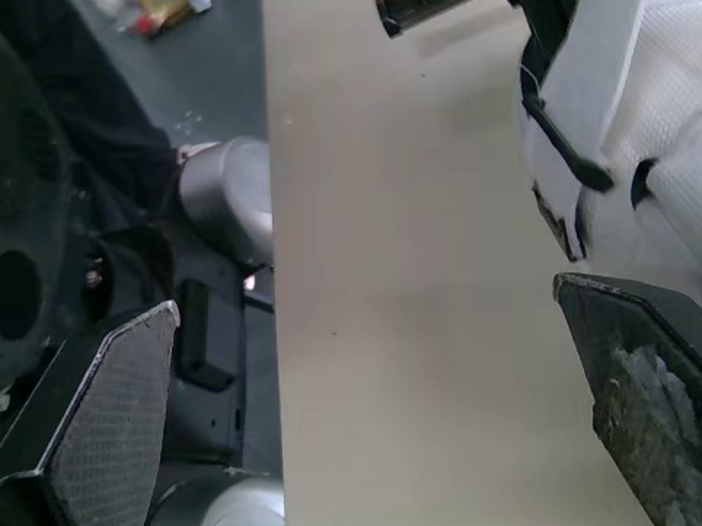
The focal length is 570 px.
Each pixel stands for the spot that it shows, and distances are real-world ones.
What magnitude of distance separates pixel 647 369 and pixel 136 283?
0.306m

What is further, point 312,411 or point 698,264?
point 312,411

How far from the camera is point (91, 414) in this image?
0.226ft

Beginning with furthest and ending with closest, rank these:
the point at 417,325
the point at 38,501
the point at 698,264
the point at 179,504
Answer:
the point at 179,504 > the point at 417,325 > the point at 698,264 > the point at 38,501

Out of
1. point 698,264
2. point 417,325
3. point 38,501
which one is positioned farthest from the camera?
point 417,325

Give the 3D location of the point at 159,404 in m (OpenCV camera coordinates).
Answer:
(-0.032, 0.024, 0.094)

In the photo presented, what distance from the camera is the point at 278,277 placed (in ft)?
0.745

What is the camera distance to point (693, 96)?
11.9 centimetres

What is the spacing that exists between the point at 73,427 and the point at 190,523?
0.270 metres

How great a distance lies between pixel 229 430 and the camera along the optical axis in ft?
1.202

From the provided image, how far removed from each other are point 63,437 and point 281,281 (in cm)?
16.3

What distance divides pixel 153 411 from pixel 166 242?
12.11 inches

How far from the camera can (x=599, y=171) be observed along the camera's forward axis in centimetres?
12.5

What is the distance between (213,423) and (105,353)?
29.9cm

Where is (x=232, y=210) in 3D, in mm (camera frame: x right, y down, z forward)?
(-88, -39, 417)

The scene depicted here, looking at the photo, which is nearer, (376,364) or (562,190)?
(562,190)

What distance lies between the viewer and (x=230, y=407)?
0.373 m

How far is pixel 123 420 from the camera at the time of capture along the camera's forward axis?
7.8cm

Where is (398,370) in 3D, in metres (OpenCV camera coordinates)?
(0.015, 0.035, 0.187)

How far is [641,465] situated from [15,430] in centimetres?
8.1

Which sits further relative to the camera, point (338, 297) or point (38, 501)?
point (338, 297)

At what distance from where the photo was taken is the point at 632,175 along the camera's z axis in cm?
12.1

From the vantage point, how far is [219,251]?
419mm
